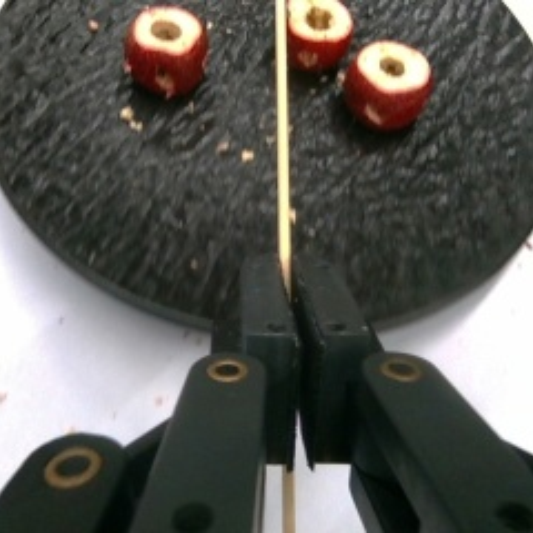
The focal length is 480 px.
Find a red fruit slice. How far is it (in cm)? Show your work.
Location: (165, 38)
Edges: (125, 52), (205, 52)
Apparent size = 205 - 125 = 80 px
Actual size ≈ 2.8 cm
Distance from the camera = focal length × actual size / apparent size = 480 × 2.8 / 80 = 16.8 cm
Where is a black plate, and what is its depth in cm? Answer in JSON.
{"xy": [145, 203], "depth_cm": 15.7}
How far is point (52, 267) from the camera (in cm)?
16.1
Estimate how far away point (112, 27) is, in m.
0.189
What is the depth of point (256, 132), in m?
0.179
